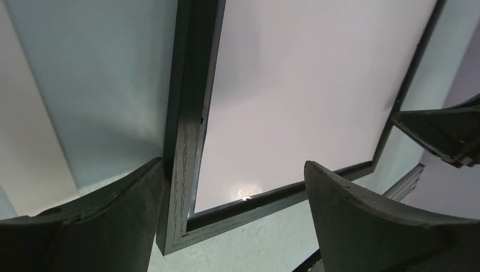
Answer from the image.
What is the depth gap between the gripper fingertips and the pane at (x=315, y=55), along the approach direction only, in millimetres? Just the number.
99
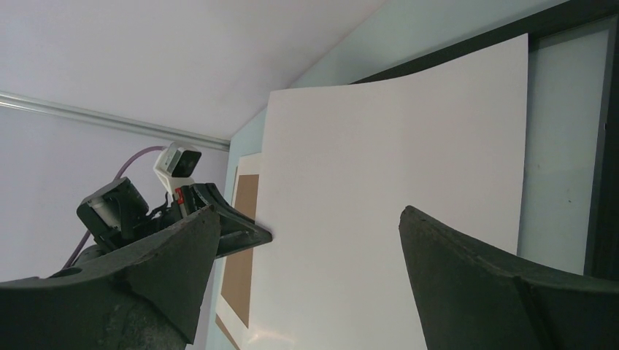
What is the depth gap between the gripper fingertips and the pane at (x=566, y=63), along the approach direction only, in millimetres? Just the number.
113
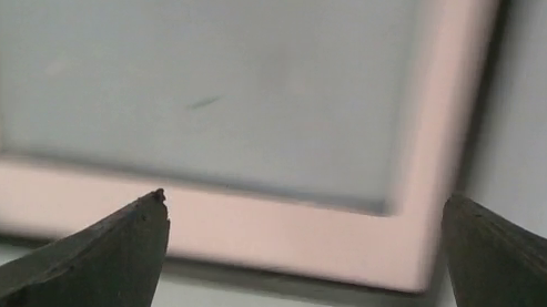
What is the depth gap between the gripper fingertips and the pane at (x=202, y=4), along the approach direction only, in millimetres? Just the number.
141
